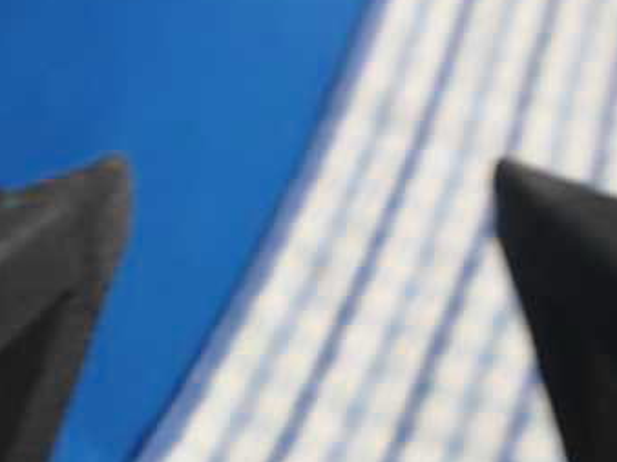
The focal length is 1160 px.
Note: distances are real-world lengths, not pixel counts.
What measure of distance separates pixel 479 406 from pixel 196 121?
4.75 inches

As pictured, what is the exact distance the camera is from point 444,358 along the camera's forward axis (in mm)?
317

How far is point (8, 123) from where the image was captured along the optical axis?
13.84 inches

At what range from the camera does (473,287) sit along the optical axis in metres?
0.329

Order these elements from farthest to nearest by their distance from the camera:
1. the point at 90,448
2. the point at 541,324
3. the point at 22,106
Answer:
the point at 22,106, the point at 90,448, the point at 541,324

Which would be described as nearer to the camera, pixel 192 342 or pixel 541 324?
pixel 541 324

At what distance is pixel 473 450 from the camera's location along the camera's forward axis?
0.997 ft

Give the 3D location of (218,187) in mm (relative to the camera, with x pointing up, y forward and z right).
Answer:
(13, 343, -27)

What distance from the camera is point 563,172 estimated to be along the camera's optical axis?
35.0cm

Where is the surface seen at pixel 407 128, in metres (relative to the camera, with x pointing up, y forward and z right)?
(0.031, 0.357, 0.031)

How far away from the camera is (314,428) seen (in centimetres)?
30.5

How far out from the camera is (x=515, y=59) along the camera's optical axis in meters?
0.373

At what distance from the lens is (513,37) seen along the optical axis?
378 millimetres

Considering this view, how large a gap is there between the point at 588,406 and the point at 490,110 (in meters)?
0.241

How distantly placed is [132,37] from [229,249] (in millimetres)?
85

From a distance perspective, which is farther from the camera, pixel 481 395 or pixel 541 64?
pixel 541 64

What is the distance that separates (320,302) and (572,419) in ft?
0.629

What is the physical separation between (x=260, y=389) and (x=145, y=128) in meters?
0.092

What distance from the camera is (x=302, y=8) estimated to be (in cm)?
38.1

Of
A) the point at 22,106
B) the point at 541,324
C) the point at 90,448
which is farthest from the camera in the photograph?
the point at 22,106

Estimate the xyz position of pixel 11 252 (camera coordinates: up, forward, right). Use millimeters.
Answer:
(-2, 110, -28)

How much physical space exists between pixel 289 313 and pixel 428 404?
4.5 centimetres

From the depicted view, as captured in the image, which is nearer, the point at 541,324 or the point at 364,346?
the point at 541,324
